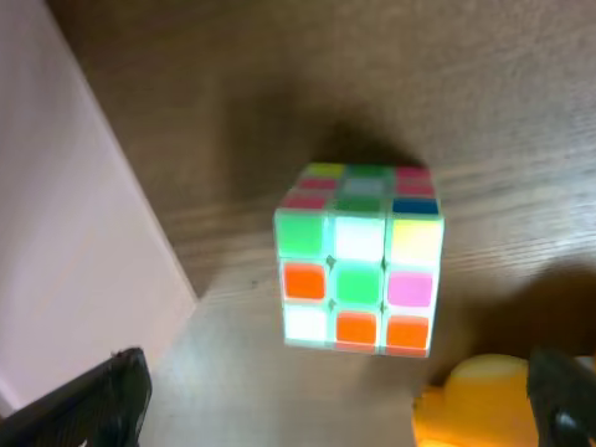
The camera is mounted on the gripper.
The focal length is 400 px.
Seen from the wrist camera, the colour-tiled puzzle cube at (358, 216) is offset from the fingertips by 1 cm to the right.
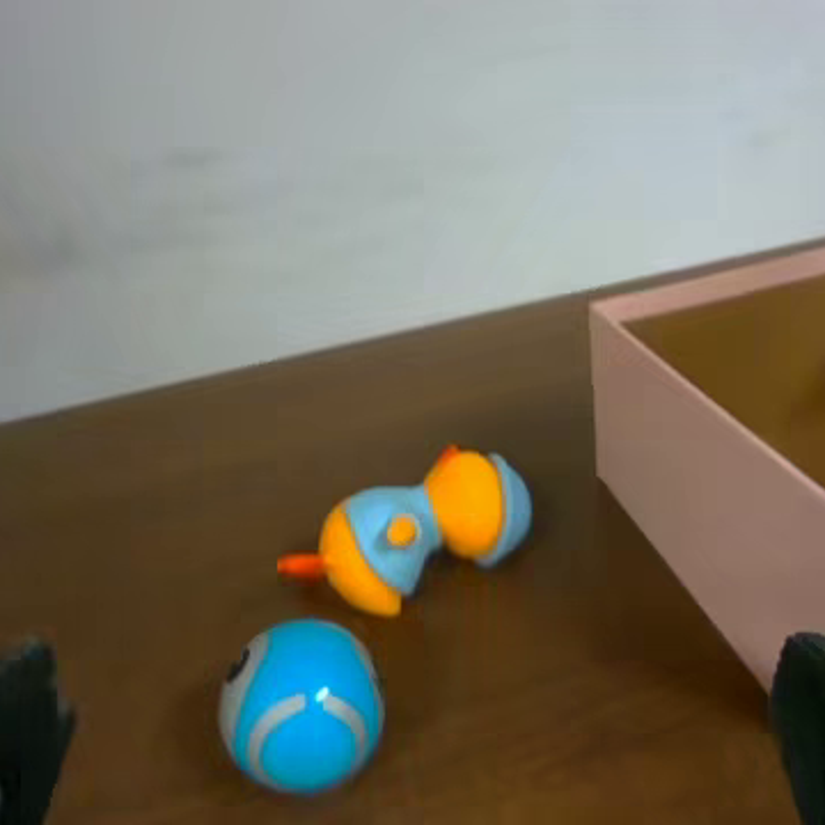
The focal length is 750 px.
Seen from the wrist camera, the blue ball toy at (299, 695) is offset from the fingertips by 4 cm to the left.
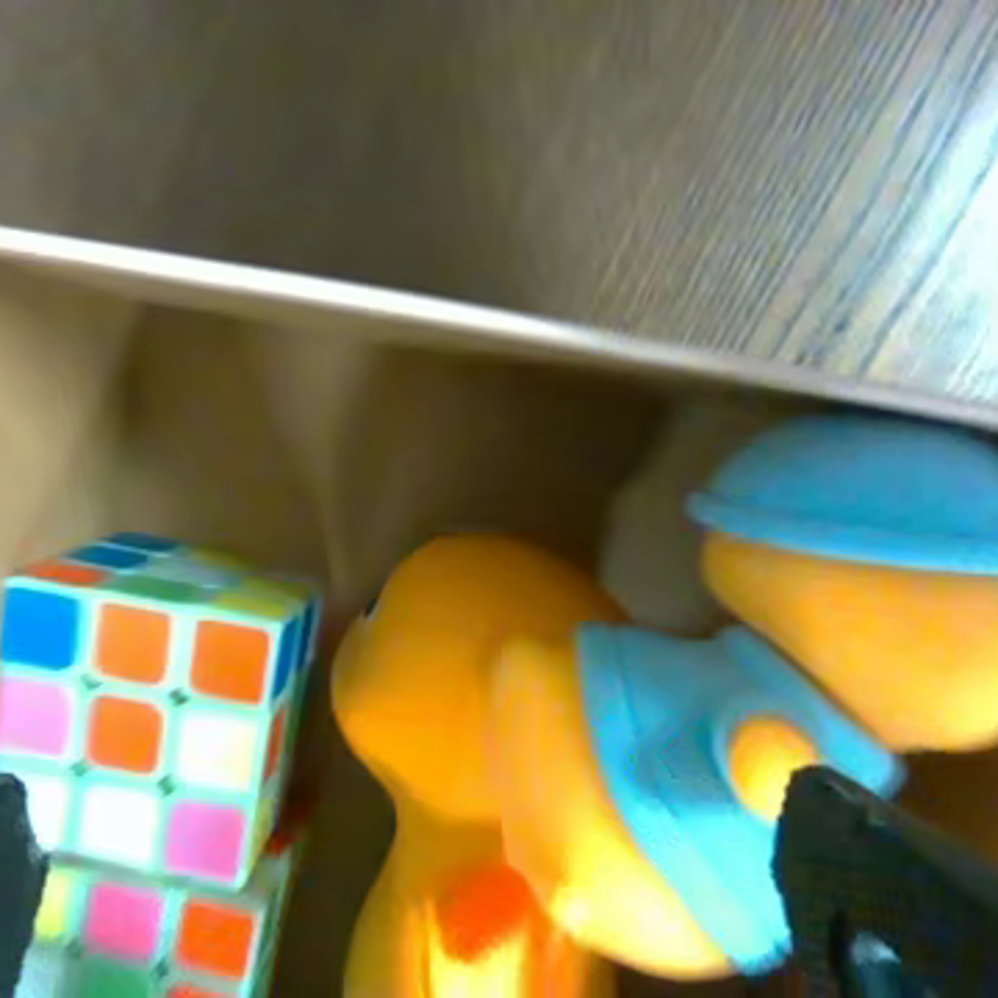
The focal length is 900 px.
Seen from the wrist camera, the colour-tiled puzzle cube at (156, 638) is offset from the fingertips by 5 cm to the left.
